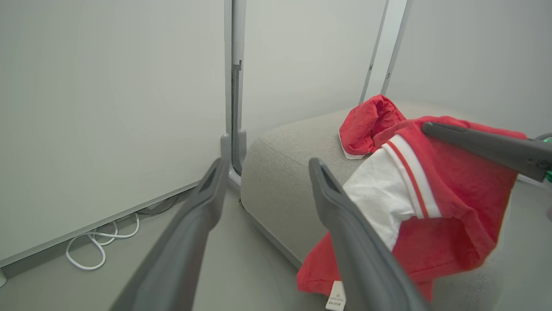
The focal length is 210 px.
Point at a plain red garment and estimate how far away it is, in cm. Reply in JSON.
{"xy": [366, 120], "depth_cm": 40.6}
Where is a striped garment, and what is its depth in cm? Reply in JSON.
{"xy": [452, 203], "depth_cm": 15.2}
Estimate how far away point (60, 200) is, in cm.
49.9
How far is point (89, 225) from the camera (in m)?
0.57
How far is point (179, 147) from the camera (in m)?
0.68
